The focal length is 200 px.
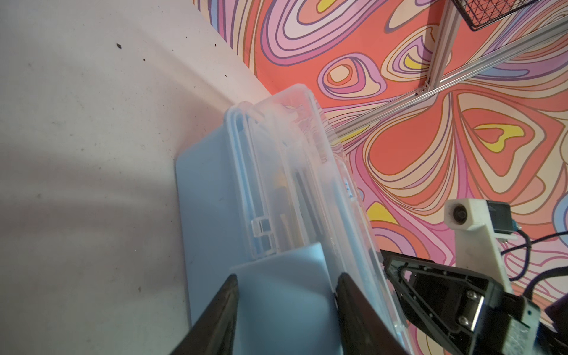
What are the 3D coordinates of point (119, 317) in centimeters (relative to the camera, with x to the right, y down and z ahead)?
(-9.1, 7.3, 10.8)

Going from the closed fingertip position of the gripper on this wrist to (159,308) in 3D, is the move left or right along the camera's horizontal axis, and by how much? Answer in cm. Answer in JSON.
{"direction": "left", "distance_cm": 7.9}

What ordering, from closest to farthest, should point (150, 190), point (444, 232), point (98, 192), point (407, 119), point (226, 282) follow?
point (226, 282) < point (98, 192) < point (150, 190) < point (444, 232) < point (407, 119)

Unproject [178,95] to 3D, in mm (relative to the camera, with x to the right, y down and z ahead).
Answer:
(-111, -77, 205)

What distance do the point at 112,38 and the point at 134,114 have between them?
0.065m

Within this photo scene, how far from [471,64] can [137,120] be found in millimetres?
932

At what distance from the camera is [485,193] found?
58.1cm

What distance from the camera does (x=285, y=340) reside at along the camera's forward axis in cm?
8.7

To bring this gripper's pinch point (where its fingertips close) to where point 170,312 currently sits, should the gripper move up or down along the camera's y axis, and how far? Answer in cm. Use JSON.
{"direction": "down", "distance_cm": 3.4}

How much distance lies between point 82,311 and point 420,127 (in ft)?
2.834

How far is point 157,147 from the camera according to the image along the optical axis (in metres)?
0.162

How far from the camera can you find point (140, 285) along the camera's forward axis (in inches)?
4.76

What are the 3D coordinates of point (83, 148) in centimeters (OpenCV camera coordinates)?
(-12.1, -1.4, 11.9)

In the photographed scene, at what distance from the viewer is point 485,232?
0.202 m

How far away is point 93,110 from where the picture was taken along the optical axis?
13.0 centimetres

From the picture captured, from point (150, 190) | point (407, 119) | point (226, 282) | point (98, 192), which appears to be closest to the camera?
point (226, 282)

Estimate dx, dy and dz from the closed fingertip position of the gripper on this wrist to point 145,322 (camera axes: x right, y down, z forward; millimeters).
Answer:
(-82, 31, 23)

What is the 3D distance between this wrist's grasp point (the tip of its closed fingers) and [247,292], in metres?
0.017

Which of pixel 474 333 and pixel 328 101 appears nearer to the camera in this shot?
pixel 474 333

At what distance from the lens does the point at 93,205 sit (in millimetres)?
114

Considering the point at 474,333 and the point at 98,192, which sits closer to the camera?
the point at 98,192

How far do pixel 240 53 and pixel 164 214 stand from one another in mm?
402

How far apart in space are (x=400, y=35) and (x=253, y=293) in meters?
0.657

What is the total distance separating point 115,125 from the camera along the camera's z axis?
0.457 feet

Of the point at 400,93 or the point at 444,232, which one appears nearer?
the point at 444,232

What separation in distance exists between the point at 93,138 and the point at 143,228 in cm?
6.1

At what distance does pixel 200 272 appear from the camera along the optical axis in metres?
0.143
